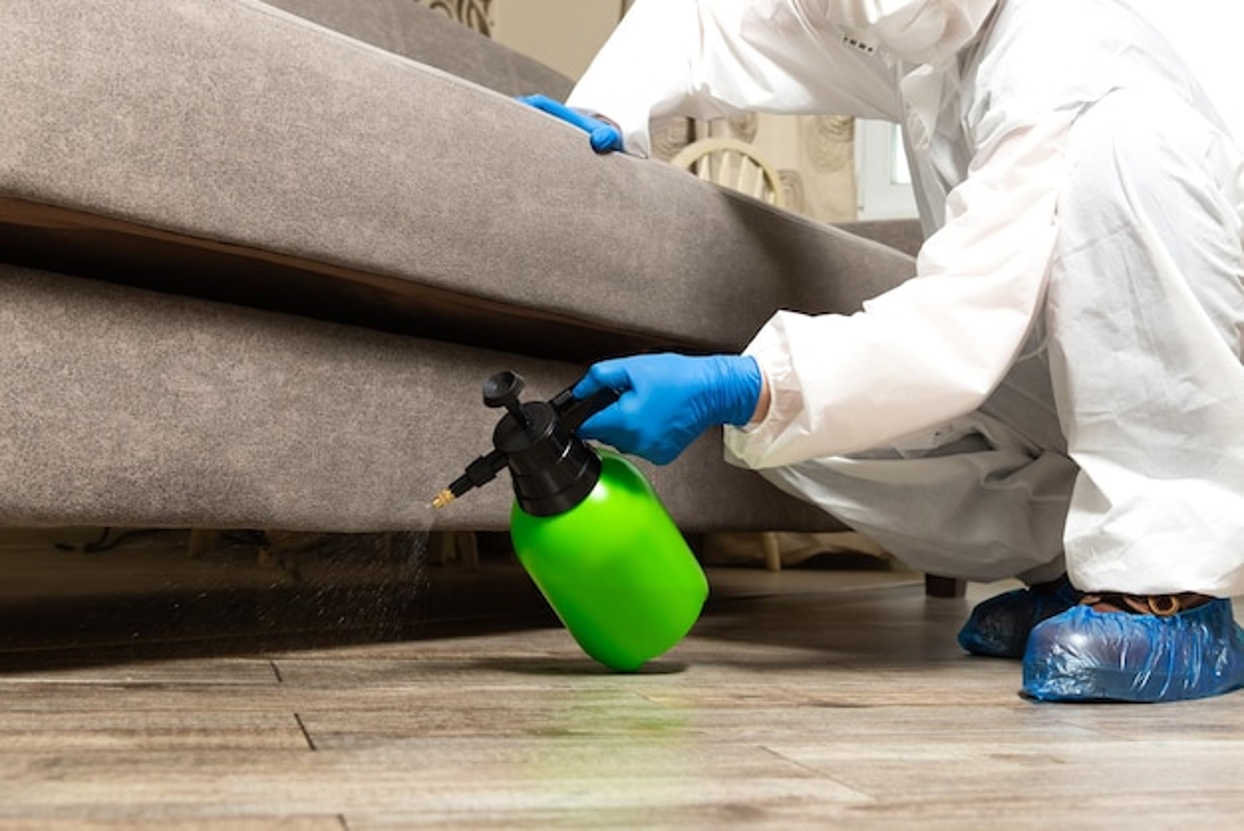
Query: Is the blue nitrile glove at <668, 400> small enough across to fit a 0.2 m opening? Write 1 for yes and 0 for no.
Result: 1
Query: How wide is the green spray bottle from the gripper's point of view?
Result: About 0.12 m
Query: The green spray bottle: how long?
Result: About 0.27 m
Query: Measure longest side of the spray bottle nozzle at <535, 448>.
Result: About 0.18 m
